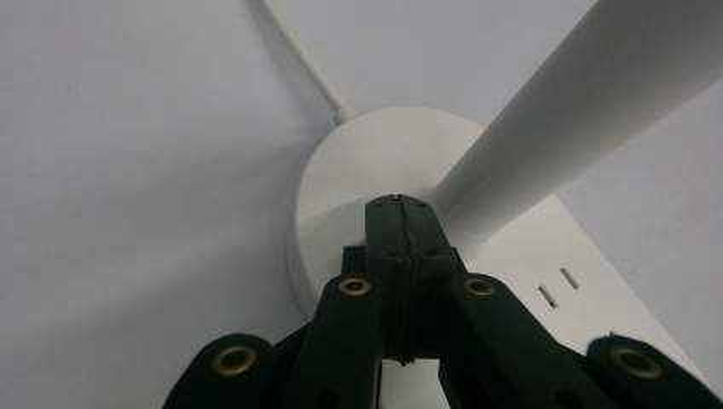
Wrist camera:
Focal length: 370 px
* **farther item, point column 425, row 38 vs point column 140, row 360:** point column 425, row 38
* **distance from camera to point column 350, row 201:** 11.7 centimetres
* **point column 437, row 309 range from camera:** 7.7 centimetres
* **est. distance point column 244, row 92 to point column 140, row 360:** 10.9 centimetres
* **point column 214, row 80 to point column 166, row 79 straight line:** 1.9 centimetres
